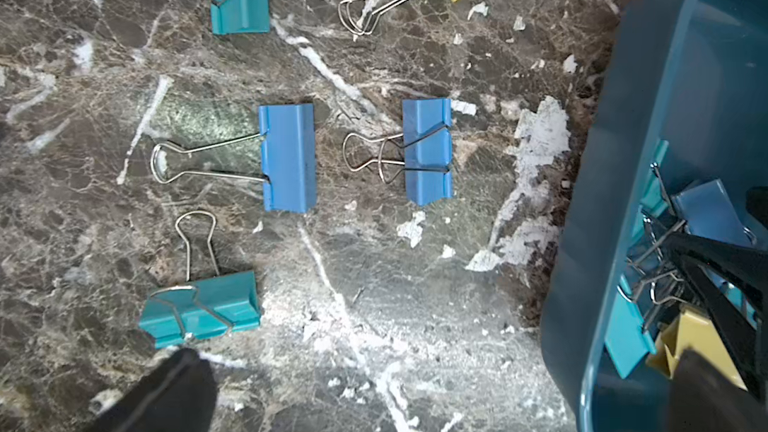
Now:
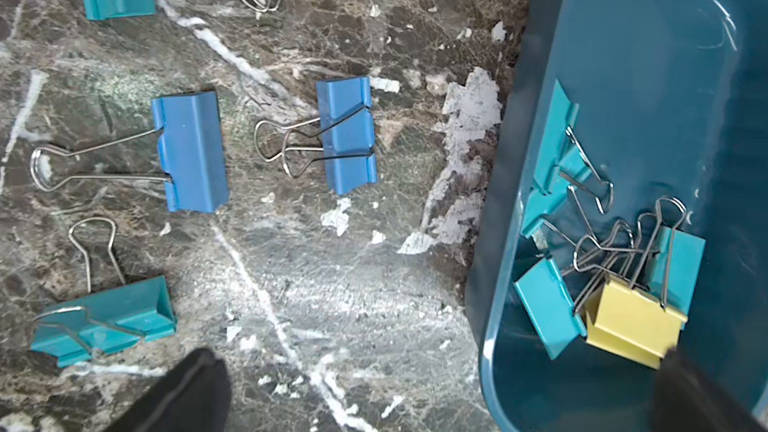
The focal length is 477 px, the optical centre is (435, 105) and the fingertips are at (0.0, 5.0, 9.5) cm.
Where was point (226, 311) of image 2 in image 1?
[305, 310]
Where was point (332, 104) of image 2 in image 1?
[418, 121]
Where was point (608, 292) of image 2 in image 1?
[684, 323]
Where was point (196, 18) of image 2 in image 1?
[301, 37]
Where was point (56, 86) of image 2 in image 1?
[179, 90]
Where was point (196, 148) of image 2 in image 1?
[294, 154]
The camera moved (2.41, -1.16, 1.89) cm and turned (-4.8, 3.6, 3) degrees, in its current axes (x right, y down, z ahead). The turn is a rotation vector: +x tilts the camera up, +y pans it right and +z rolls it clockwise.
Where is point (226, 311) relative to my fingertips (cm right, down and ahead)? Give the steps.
In image 1: (305, 310)
Lens distortion: small
With the camera's turn undone = (305, 310) rotated by (4.8, -3.6, -3) degrees = (287, 275)
Shift in x = 287 - 226 = 61 px
Pixels from centre = 287 - 435 = -148 px
Depth = (focal length * move right - pixels from centre * move ahead) / shift = (477 * 2.41 - (-148) * 1.89) / 61 = (1149.57 - (-279.72)) / 61 = 1429.29 / 61 = 23.4 cm
Right of the camera ~ -10.3 cm
Down from the camera ~ 9.5 cm
From the fingertips = (right, down, depth) - fingertips = (-10.3, 9.5, 23.4) - (0.0, 5.0, 9.5) = (-10.3, 4.5, 13.9) cm
If I closed now, would that point be between the fingertips? no
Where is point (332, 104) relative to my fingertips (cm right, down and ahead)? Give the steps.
In image 1: (418, 121)
Lens distortion: small
With the camera's turn undone = (418, 121) rotated by (4.8, -3.6, -3) degrees = (388, 83)
Shift in x = 388 - 332 = 56 px
Pixels from centre = 388 - 435 = -47 px
Depth = (focal length * move right - pixels from centre * move ahead) / shift = (477 * 2.41 - (-47) * 1.89) / 56 = (1149.57 - (-88.83)) / 56 = 1238.4 / 56 = 22.1 cm
Right of the camera = (x - centre x) * depth / focal length = (332 - 435) * 22.1 / 477 = -4.8 cm
Down from the camera = (y - centre y) * depth / focal length = (104 - 105) * 22.1 / 477 = 0.0 cm
From the fingertips = (right, down, depth) - fingertips = (-4.8, 0.0, 22.1) - (0.0, 5.0, 9.5) = (-4.8, -5.0, 12.6) cm
If I closed now, would that point be between the fingertips? no
